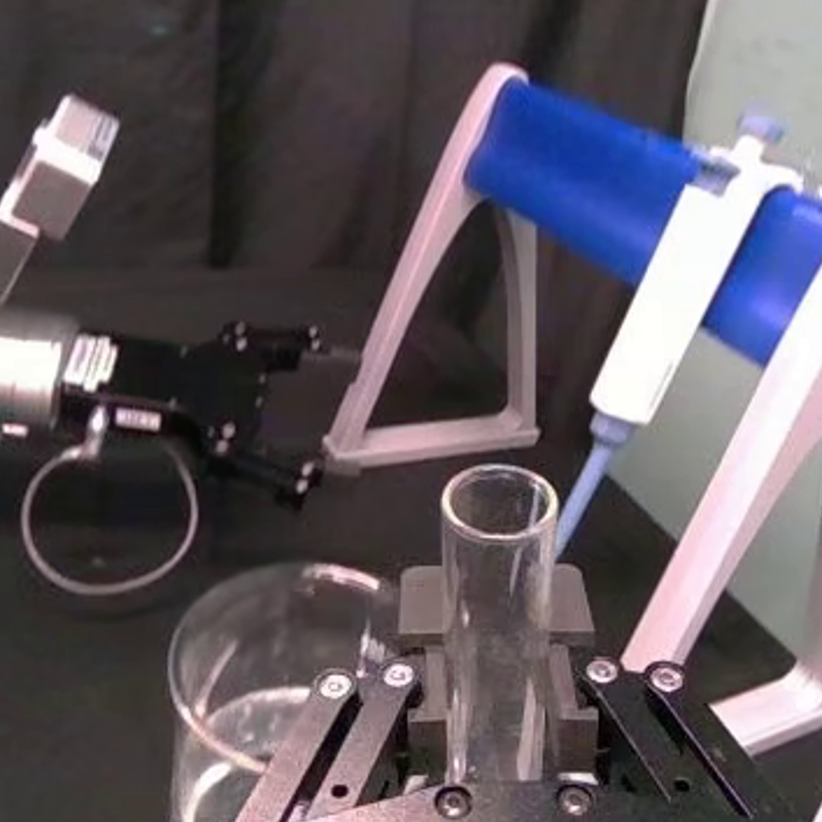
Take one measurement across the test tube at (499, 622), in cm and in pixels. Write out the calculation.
Actual size ~ 1.5 cm
Endpoints: (445, 622), (548, 622)
Size in the image = 548 - 445 = 103 px
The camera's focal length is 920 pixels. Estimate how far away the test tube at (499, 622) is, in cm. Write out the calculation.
Distance = focal length * actual size / size in the image = 920 * 1.5 / 103 = 13.4 cm
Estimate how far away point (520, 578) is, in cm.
13.0
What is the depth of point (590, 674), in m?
0.137
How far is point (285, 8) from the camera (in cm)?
86.0
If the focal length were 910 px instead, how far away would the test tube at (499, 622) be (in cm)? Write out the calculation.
Distance = focal length * actual size / size in the image = 910 * 1.5 / 103 = 13.3 cm
